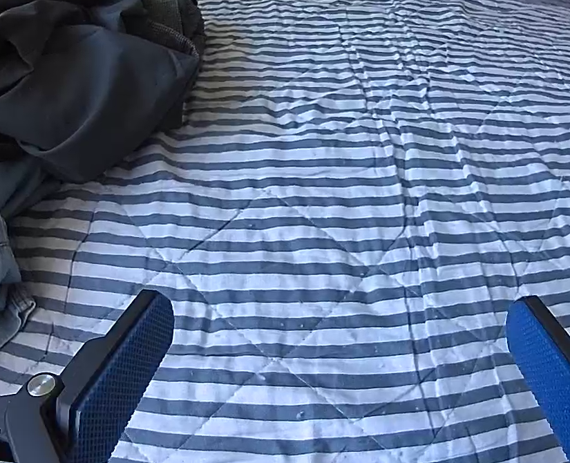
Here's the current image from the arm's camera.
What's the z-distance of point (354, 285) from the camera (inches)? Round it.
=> Maybe 11 in.
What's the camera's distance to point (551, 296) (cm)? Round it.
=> It's 25 cm away.
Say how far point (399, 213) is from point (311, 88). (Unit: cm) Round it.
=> Approximately 18 cm.
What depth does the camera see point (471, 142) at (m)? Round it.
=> The depth is 0.36 m.
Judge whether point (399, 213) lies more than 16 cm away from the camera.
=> Yes.
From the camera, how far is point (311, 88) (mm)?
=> 414 mm from the camera.
